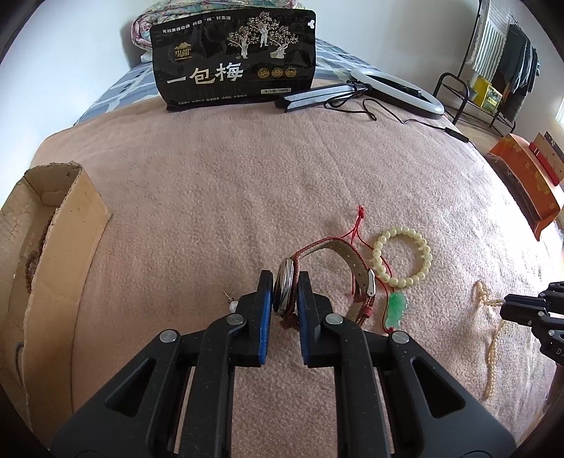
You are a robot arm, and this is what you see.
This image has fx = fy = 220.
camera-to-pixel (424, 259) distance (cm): 16.3
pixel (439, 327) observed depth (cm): 12.7
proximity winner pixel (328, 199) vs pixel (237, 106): pixel (328, 199)
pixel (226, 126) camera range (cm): 25.5
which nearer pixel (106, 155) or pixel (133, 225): pixel (133, 225)
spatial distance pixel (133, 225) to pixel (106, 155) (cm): 15.7
